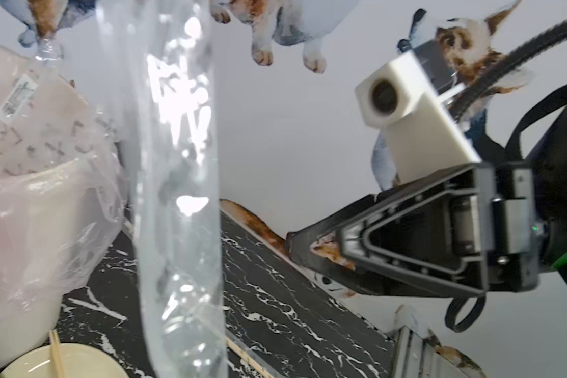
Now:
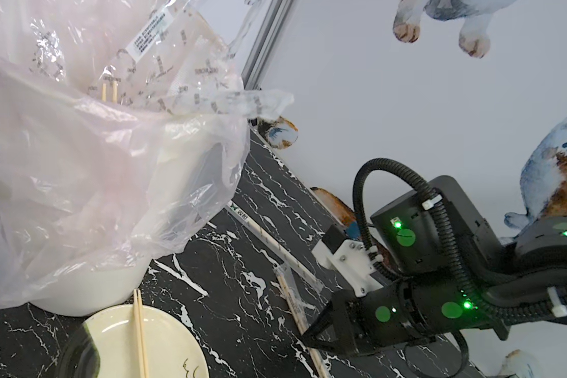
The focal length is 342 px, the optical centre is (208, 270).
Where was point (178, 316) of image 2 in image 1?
[99, 345]
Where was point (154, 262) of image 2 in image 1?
[67, 299]
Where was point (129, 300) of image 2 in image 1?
[46, 342]
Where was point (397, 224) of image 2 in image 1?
moved
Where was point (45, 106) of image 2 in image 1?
out of view
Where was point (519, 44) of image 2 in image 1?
[346, 60]
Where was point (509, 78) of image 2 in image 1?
[345, 88]
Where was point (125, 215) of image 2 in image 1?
[10, 267]
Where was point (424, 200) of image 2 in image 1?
moved
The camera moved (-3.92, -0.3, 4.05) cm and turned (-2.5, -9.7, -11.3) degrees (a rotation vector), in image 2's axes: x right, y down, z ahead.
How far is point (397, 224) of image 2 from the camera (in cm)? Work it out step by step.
In image 1: it moved, so can't triangulate
Depth by eye ~ 28.3 cm
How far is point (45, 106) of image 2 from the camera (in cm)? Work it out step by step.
In image 1: out of view, so can't triangulate
Depth by eye ~ 16.5 cm
